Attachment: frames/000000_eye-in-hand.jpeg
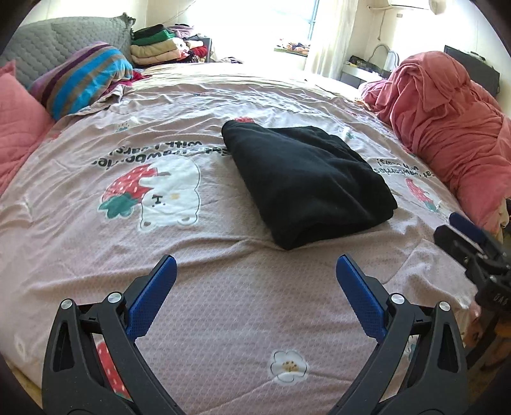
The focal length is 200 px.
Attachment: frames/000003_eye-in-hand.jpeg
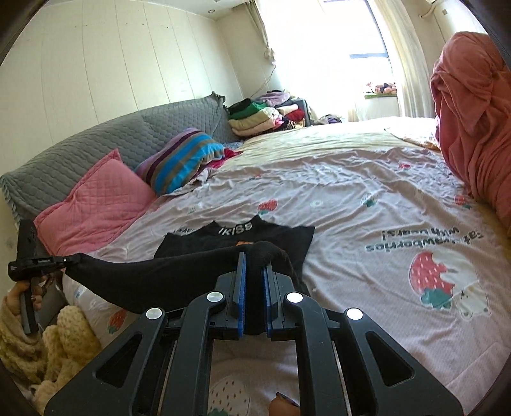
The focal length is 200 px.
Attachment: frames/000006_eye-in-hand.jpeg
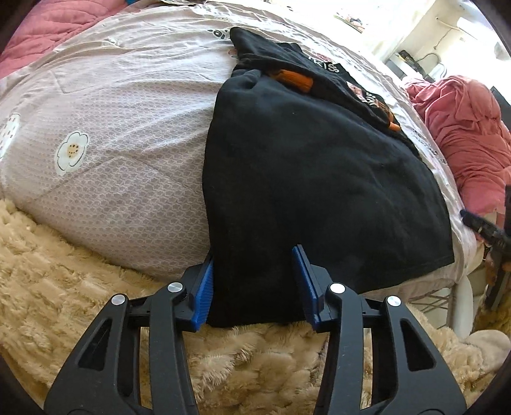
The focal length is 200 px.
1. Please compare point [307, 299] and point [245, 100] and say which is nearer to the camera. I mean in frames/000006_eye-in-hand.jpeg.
point [307, 299]
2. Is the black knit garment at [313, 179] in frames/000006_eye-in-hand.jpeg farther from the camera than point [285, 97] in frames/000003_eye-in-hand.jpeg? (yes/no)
no
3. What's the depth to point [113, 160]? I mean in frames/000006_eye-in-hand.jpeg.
approx. 10.3 cm
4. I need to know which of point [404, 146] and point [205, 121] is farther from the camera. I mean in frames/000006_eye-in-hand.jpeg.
point [404, 146]
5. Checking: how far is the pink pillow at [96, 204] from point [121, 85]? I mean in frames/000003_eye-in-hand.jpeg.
approx. 110.8 cm
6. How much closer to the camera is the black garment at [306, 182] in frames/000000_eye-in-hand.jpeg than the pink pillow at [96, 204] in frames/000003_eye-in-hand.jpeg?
53.5 cm
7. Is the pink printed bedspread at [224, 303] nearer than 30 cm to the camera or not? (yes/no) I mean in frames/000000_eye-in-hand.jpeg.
yes
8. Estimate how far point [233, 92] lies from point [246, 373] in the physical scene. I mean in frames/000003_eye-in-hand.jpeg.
approx. 303.5 cm
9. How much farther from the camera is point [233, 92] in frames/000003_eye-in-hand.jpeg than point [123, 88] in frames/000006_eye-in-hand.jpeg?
238.1 cm
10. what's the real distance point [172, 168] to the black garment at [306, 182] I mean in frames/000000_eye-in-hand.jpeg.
approx. 20.5 cm
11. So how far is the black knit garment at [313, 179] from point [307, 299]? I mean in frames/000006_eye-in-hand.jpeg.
approx. 9.0 cm
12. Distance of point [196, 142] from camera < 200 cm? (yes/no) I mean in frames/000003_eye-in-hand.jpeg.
yes
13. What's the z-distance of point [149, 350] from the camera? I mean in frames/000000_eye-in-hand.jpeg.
approx. 10.8 cm
